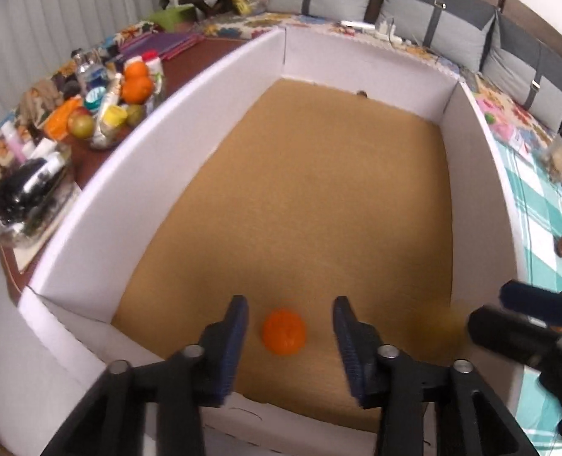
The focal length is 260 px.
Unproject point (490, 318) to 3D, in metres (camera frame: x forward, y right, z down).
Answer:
(0.074, 0.087, 0.037)

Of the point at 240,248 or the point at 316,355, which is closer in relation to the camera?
the point at 316,355

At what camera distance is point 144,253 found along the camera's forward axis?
0.22m

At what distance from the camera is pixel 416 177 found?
0.28 m

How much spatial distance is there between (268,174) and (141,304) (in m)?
0.18

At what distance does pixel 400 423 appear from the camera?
0.04 meters

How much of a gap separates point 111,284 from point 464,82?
51.7 cm

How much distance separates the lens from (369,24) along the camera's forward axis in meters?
0.88

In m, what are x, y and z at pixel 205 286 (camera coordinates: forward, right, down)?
(0.205, -0.063, 0.049)

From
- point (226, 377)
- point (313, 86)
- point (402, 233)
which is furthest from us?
point (313, 86)

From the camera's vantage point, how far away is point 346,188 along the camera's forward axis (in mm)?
265

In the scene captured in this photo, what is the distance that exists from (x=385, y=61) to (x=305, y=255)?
32.0 centimetres

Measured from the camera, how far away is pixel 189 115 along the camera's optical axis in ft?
0.68

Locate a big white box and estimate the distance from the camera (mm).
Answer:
(134, 178), 170 mm

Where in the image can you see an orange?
(283, 331)

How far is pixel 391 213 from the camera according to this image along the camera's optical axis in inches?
9.90

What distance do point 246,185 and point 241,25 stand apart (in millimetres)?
1052

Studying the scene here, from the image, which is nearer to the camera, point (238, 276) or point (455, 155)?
point (238, 276)

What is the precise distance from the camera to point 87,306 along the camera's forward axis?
0.500 ft
